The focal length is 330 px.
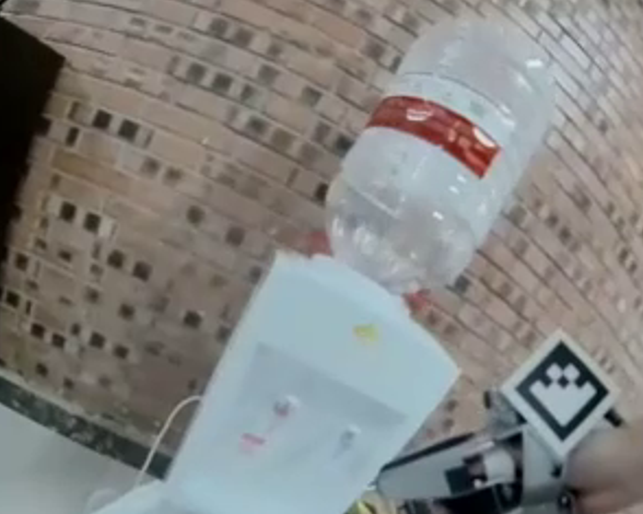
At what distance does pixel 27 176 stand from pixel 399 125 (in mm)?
851

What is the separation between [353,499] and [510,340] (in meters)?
0.70

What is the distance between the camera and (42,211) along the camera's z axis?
692mm

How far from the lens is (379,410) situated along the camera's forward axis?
42.4 centimetres

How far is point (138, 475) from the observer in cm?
75.3

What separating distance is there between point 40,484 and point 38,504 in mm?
67

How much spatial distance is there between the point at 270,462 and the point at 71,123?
884 millimetres

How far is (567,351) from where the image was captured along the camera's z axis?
0.20 m

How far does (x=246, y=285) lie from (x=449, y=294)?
52.2cm

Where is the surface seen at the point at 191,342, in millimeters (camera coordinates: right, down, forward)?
(-333, 208, 786)

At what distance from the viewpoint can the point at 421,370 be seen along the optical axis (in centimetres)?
42.5

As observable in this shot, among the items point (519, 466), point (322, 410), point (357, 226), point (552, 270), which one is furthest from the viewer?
point (552, 270)

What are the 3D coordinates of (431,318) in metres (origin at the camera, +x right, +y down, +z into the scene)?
(0.294, 0.150, 0.870)

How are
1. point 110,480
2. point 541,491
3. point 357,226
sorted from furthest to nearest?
point 110,480, point 357,226, point 541,491

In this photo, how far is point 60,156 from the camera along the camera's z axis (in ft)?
2.26

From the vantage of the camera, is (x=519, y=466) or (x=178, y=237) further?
(x=178, y=237)

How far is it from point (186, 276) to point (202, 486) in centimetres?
50.1

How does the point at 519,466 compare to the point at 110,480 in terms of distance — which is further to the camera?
the point at 110,480

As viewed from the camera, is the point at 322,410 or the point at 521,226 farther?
the point at 521,226

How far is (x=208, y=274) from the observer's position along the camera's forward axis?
77.7 centimetres

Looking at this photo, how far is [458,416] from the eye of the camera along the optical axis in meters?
0.92

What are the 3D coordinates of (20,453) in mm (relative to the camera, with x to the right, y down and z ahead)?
(-853, 496, 577)

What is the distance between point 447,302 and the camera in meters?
0.87
